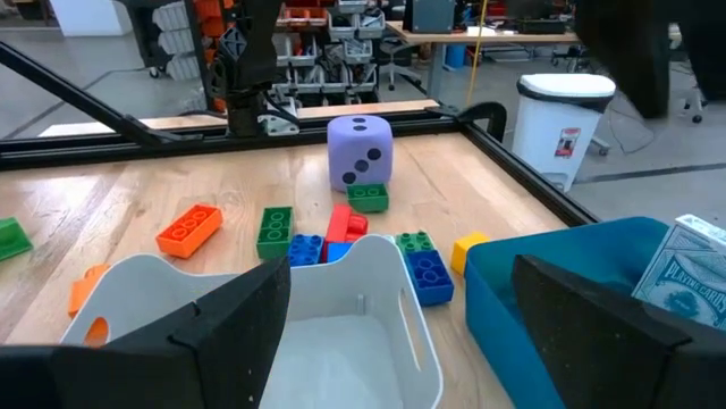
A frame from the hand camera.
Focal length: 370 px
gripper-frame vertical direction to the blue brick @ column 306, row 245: Down
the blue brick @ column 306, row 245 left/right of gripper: Left
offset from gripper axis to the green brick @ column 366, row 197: Left 9 mm / down 88 mm
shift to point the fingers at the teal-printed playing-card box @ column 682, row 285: Right 224 mm / down 93 mm
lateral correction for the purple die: Left 18 mm
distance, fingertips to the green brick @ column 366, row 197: 331 mm
